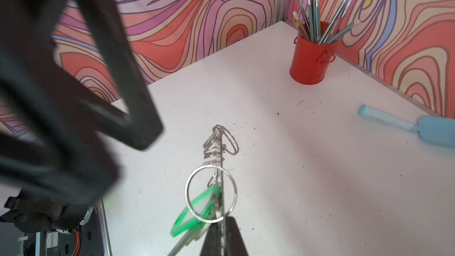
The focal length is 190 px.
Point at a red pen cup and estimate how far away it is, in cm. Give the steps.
Location: (313, 56)
Endpoints: (303, 84), (316, 44)
Span in the image = sqrt((316 - 303)^2 + (84 - 44)^2) = 42 px
True span ≈ 10.6 cm
Distance = focal length * true span / span in the image = 190 * 10.6 / 42 = 48.0 cm
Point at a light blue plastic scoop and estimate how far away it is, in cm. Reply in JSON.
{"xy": [445, 132], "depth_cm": 38.6}
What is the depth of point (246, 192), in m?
0.377
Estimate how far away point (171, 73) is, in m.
0.657
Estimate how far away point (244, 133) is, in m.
0.451
